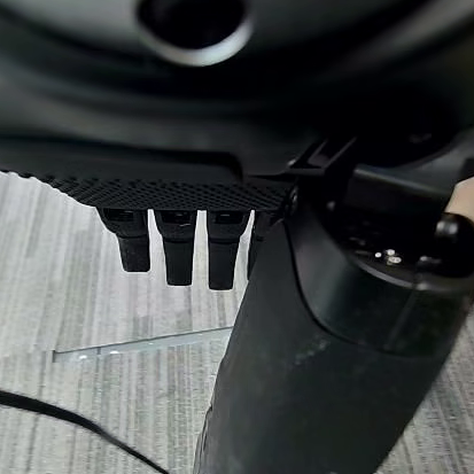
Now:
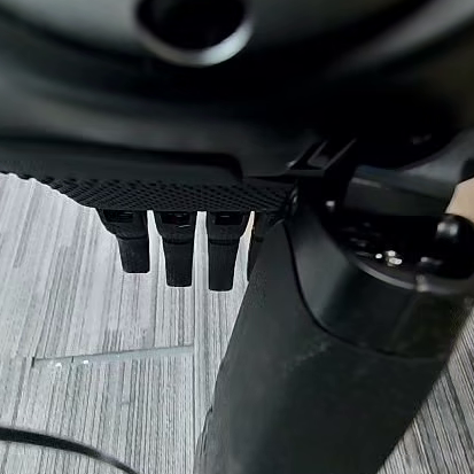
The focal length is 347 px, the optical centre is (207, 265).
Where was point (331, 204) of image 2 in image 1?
on the gripper
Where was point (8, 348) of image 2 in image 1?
[25, 342]
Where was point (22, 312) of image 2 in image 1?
[38, 303]
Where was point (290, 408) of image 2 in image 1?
on the gripper
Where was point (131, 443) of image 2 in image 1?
[175, 441]
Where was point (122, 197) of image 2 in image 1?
on the gripper
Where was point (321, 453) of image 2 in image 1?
on the gripper
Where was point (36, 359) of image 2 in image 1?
[57, 353]
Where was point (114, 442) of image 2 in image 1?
[154, 440]
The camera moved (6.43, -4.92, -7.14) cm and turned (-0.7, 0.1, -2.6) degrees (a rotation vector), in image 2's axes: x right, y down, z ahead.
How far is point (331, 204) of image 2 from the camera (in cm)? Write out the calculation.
Same point in image 1: it moves with the camera, so can't triangulate
Depth ≈ 6.0 cm
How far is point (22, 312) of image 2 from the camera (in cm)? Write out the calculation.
Same point in image 1: (38, 303)
Lens distortion: small
Corrected for the turn = (38, 303) rotated by (0.7, -0.1, 2.6) degrees = (36, 291)
Disparity in y = 291 - 312 = -21 px
Pixels from centre = 291 - 265 = 26 px
Depth = (focal length × move down - pixels from centre × move ahead) / disparity = (347 × (-4.92) - 26 × (-7.14)) / (-21) = (-1707.24 - (-185.64)) / (-21) = -1521.6 / (-21) = 72.5 cm
